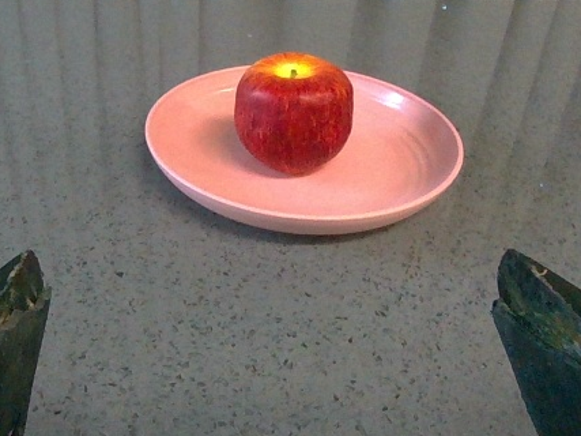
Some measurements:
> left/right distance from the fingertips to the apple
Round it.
Right by 4 cm.
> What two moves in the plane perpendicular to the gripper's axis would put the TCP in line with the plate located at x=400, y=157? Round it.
Right by 11 cm / down by 11 cm.
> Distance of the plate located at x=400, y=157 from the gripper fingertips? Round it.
27 cm.
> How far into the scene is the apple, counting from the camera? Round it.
30 cm.
